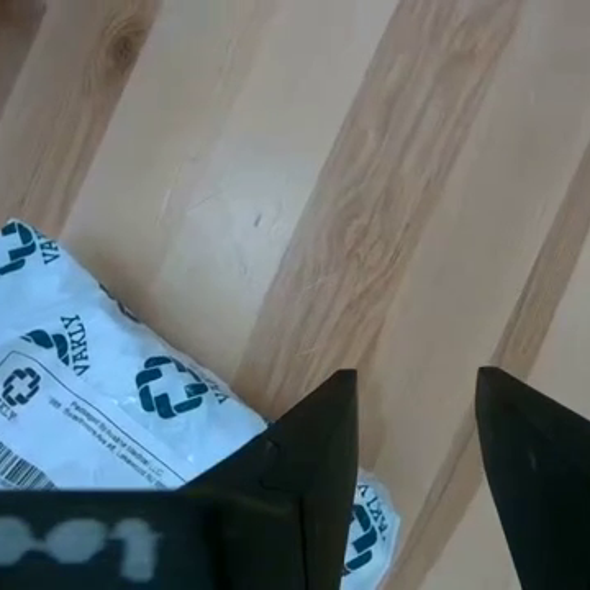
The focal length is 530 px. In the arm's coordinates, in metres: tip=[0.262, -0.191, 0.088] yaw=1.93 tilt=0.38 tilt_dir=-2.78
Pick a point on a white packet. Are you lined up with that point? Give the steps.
White packet: pixel (2, 402)
Spot straight below the gripper: (401, 356)
Offset right in the image ≈ -0.130 m
Offset up in the image ≈ -0.012 m
Image right, in the arm's axes = (cos(yaw), sin(yaw)) = (cos(1.93), sin(1.93)) = (-0.352, 0.936)
Image up, in the arm's axes = (-sin(yaw), cos(yaw)) = (-0.936, -0.352)
Move = offset right × image right + offset up × image up = -0.130 × (-0.352, 0.936) + (-0.012) × (-0.936, -0.352) = (0.057, -0.117) m
Goal = tip + move = (0.262, -0.191) + (0.057, -0.117) = (0.319, -0.308) m
Distance to move = √(0.057² + (-0.117)²) = 0.130 m
Lined up (within 0.02 m)? 0.130 ≥ 0.02, so no
